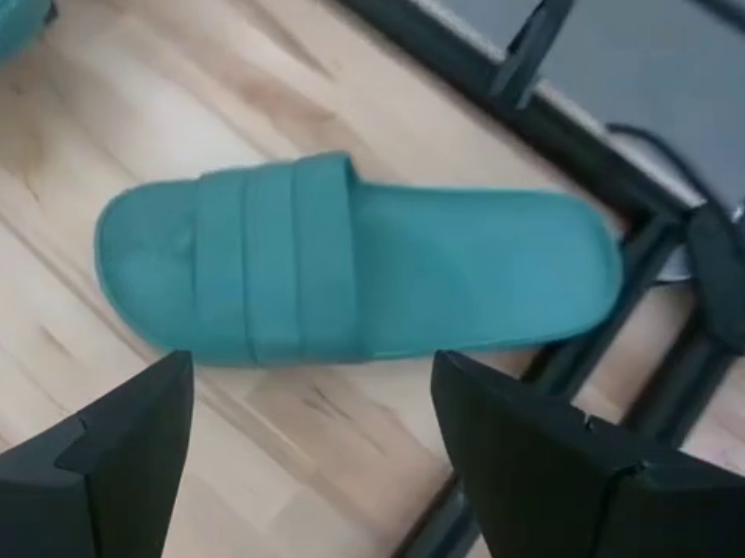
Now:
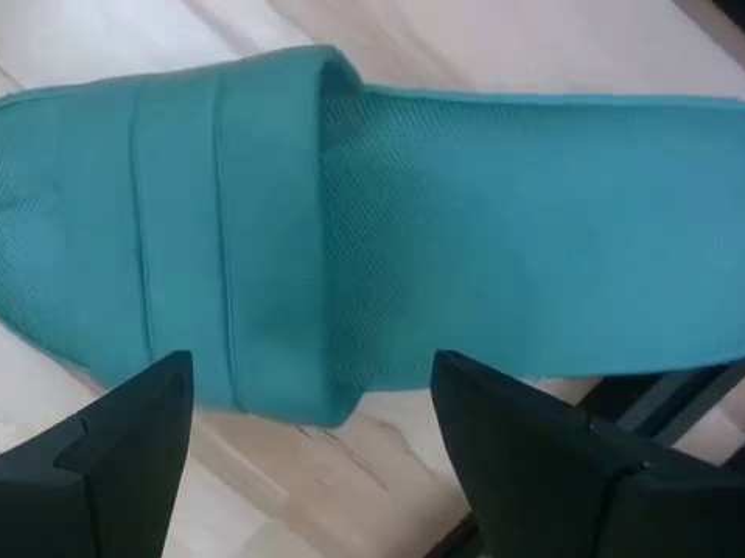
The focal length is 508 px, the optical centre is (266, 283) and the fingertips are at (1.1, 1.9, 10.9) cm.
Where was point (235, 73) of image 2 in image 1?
[300, 167]
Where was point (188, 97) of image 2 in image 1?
[276, 181]
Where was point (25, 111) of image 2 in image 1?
[156, 192]
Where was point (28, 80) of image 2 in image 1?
[146, 177]
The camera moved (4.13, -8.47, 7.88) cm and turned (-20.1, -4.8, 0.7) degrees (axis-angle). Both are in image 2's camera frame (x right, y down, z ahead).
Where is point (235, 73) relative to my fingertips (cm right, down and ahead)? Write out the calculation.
In image 1: (300, 167)
Lens distortion: small
Without the rotation = (300, 167) rotated by (20.1, 4.8, -0.7) degrees = (350, -50)
Parallax in y = -50 − 73 = -123 px
Pixels from centre = -50 − 283 = -333 px
Depth = (focal length × move down − pixels from centre × move ahead) ÷ parallax = (508 × (-8.47) − (-333) × 7.88) ÷ (-123) = (-4302.76 − (-2624.04)) ÷ (-123) = -1678.72 ÷ (-123) = 13.6 cm
Right of the camera = (x − centre x) × depth ÷ focal length = (235 − 266) × 13.6 ÷ 508 = -0.8 cm
Down from the camera = (y − centre y) × depth ÷ focal length = (73 − 283) × 13.6 ÷ 508 = -5.6 cm
From the fingertips = (right, down, depth) − fingertips = (-0.8, -5.6, 13.6) − (1.1, 1.9, 10.9) = (-1.9, -7.5, 2.7) cm
If I closed now, would that point be between the fingertips? no
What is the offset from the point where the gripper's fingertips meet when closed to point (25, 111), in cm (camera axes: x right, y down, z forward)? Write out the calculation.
In image 1: (156, 192)
Lens distortion: small
Without the rotation = (156, 192) rotated by (20.1, 4.8, -0.7) degrees = (186, -9)
Parallax in x = 186 − 25 = 161 px
Pixels from centre = 186 − 266 = -80 px
Depth = (focal length × move right − pixels from centre × move ahead) ÷ parallax = (508 × 4.13 − (-80) × 7.88) ÷ 161 = (2098.04 − (-630.4)) ÷ 161 = 2728.44 ÷ 161 = 16.9 cm
Right of the camera = (x − centre x) × depth ÷ focal length = (25 − 266) × 16.9 ÷ 508 = -8.0 cm
Down from the camera = (y − centre y) × depth ÷ focal length = (111 − 283) × 16.9 ÷ 508 = -5.7 cm
From the fingertips = (right, down, depth) − fingertips = (-8.0, -5.7, 16.9) − (1.1, 1.9, 10.9) = (-9.1, -7.6, 6.0) cm
If I closed now, would that point be between the fingertips? no
